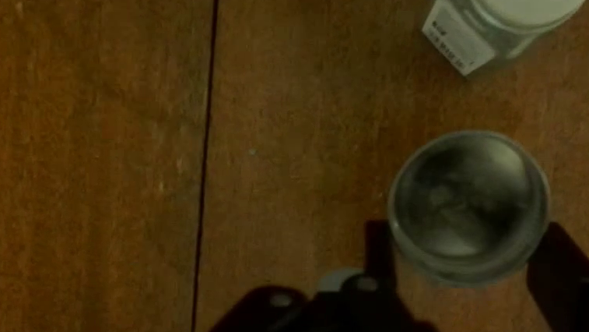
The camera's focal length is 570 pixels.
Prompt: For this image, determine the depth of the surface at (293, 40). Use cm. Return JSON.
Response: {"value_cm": 28.7}

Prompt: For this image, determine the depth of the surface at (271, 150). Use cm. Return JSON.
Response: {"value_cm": 29.1}

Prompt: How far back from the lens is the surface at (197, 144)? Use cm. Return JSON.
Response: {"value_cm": 29.6}

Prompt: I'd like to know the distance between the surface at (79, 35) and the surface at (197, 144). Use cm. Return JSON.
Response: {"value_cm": 7.9}

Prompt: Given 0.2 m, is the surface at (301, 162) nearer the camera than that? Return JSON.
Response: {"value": false}

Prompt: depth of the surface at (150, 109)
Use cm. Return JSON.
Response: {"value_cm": 29.9}

